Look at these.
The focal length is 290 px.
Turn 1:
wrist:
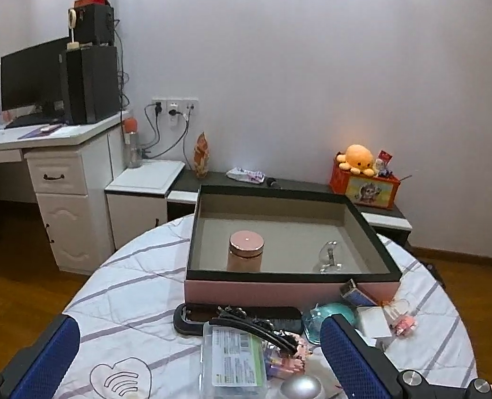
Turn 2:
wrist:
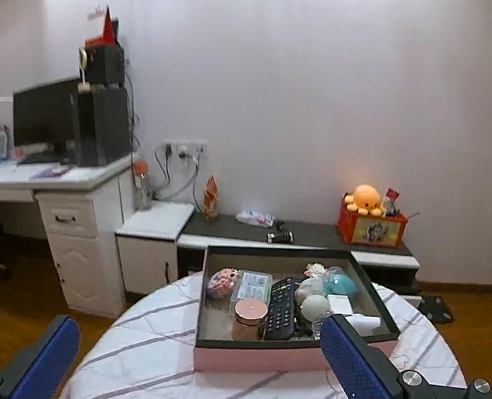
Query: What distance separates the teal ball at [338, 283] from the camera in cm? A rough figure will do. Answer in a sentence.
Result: From the viewpoint of this photo, the teal ball at [338, 283] is 48 cm away.
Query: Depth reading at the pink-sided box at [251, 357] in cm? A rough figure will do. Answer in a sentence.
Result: Measured from the camera, the pink-sided box at [251, 357] is 32 cm away.
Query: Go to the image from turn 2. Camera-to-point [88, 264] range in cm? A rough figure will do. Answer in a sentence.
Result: Seen from the camera, point [88, 264] lies at a depth of 116 cm.
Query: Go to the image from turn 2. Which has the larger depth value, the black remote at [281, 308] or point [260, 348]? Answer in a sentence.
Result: Comparing the black remote at [281, 308] with point [260, 348], the object at greater depth is the black remote at [281, 308].
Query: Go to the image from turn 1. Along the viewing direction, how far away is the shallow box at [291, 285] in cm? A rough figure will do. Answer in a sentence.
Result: The distance between the camera and the shallow box at [291, 285] comes out to 33 cm.
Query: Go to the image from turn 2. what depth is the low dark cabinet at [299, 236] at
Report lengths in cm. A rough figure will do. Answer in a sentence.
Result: The low dark cabinet at [299, 236] lies at roughly 143 cm from the camera.
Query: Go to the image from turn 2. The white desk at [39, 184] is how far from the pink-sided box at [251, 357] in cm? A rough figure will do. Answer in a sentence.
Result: The real-world distance between the pink-sided box at [251, 357] and the white desk at [39, 184] is approximately 117 cm.
